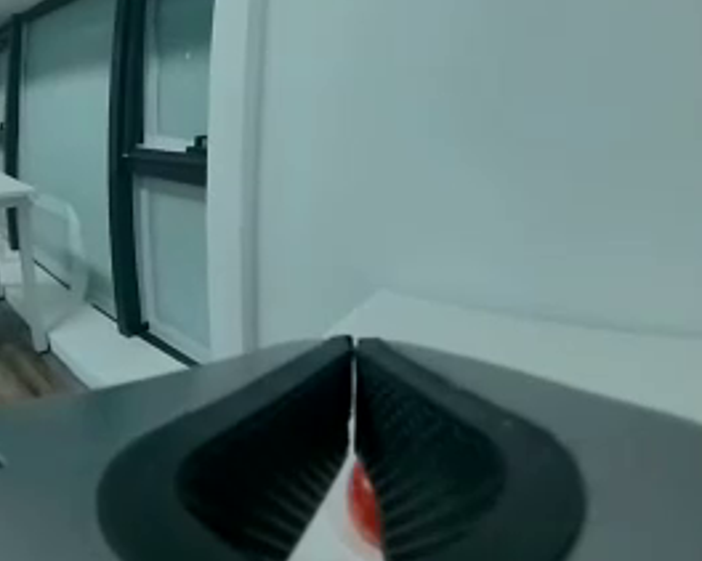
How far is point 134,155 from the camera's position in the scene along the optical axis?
140.6 centimetres

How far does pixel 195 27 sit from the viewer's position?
1171mm

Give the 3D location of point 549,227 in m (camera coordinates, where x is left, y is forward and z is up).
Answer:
(-0.299, 0.573, 0.067)

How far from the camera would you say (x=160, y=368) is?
160.8 centimetres

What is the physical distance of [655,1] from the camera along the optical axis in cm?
38.0

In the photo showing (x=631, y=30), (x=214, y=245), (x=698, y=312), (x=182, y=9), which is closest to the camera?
(x=631, y=30)

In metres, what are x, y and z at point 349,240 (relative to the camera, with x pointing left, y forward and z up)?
(0.003, 0.759, 0.073)

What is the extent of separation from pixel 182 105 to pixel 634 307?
1.461 meters

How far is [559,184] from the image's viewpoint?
1.785 ft

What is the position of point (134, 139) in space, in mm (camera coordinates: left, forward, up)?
(888, 1442, 518)

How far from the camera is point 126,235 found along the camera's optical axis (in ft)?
5.227

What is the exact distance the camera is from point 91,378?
1.511 metres

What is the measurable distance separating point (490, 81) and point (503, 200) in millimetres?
188

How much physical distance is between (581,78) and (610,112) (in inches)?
2.59

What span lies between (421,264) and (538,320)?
0.693 feet

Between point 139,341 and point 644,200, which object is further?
point 139,341

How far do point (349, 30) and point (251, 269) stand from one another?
0.554 metres

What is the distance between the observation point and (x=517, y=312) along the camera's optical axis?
63.9 centimetres

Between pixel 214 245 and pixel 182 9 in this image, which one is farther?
pixel 182 9

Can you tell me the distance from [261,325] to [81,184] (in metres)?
1.545

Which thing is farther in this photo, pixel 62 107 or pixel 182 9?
pixel 62 107

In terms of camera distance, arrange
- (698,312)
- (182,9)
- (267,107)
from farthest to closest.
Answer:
(182,9) > (267,107) > (698,312)

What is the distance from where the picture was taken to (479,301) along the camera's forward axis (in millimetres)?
666
